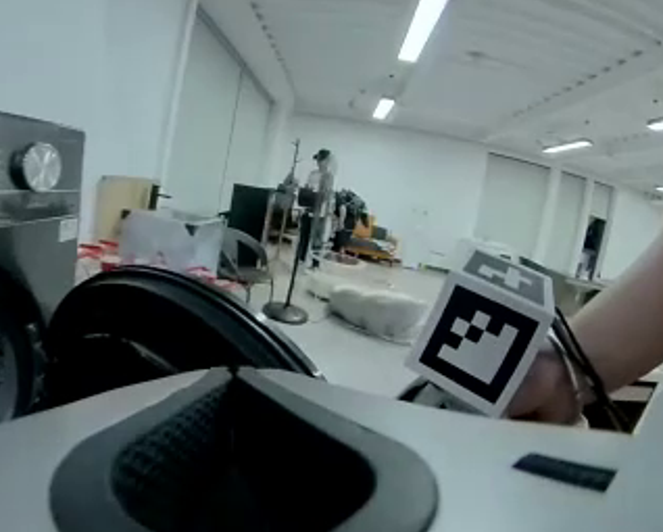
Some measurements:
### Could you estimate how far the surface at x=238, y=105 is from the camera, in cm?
~341 cm

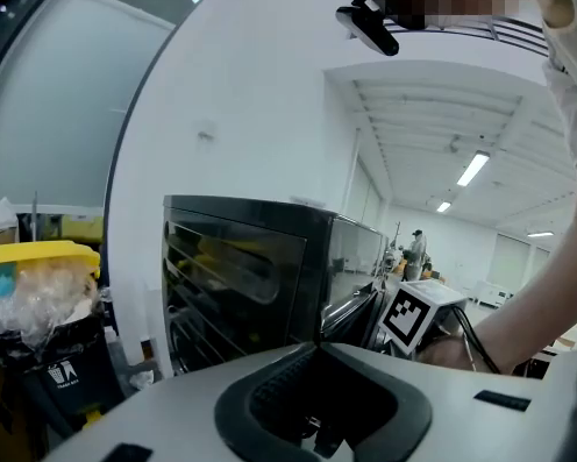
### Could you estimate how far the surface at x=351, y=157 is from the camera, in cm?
~236 cm

